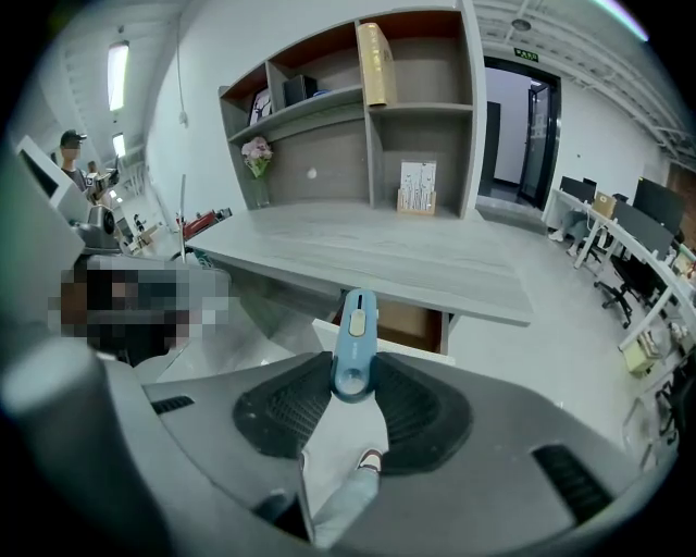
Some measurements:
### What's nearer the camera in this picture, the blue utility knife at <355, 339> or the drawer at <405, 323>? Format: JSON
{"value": "blue utility knife"}

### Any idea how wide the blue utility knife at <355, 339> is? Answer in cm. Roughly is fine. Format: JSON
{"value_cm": 3}

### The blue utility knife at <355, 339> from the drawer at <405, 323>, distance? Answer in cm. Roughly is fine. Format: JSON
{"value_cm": 22}

